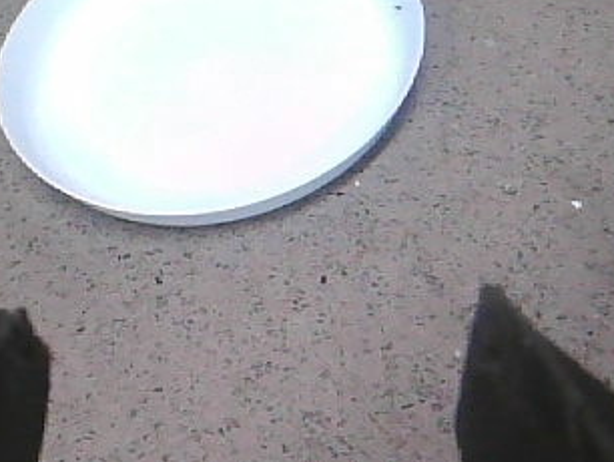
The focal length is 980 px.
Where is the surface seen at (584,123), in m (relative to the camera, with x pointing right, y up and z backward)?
(0.107, 0.042, -0.384)

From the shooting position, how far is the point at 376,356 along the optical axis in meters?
0.337

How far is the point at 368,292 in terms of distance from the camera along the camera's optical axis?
35.2cm

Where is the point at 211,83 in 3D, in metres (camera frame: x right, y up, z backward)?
(-0.041, 0.063, -0.414)

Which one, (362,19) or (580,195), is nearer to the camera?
(580,195)

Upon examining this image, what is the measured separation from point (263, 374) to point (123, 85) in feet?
0.501

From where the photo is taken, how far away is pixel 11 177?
0.402m

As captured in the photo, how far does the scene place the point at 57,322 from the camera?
1.176 feet

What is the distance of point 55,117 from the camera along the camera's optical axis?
409mm

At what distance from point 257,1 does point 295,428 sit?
0.676 ft

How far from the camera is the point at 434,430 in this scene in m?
0.320

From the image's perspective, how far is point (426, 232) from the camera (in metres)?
0.363

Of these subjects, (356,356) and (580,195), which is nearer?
(356,356)

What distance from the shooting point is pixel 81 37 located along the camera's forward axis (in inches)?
17.22

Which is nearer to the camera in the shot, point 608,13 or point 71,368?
point 71,368

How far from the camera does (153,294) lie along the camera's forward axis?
361 millimetres

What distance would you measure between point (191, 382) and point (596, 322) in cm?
13.7

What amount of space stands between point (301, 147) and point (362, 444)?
122mm

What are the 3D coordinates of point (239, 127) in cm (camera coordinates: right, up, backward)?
(-2.7, 4.2, -39.8)

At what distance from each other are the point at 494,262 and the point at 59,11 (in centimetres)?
22.8

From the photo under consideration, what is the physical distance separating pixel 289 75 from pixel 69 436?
0.172 meters

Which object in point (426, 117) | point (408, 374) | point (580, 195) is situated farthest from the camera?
point (426, 117)

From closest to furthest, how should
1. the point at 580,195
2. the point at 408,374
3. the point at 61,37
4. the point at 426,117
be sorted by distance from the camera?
1. the point at 408,374
2. the point at 580,195
3. the point at 426,117
4. the point at 61,37
